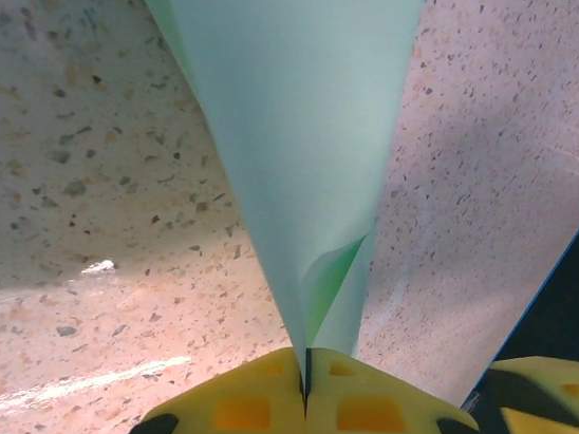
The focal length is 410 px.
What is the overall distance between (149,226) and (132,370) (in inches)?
1.78

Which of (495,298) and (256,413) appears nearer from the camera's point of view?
(256,413)

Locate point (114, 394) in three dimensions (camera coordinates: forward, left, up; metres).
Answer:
(0.112, 0.048, -0.048)

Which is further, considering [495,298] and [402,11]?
[495,298]

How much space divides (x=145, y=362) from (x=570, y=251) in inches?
23.19

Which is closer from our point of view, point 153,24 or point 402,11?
point 153,24

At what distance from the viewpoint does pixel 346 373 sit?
0.077 m

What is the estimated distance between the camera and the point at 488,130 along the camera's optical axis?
0.183m

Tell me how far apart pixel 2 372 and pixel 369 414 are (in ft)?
0.251

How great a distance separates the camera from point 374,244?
0.545ft

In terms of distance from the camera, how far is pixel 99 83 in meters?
0.072

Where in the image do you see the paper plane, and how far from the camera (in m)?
[301, 123], 0.107 m

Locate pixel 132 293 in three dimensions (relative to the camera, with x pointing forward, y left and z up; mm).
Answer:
(99, 38, -18)

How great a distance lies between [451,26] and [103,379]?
144 millimetres

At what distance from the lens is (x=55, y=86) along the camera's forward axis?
0.223 ft

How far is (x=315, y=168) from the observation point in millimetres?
118

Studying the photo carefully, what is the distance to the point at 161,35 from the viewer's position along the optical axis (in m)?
0.075

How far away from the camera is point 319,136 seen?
0.371 ft
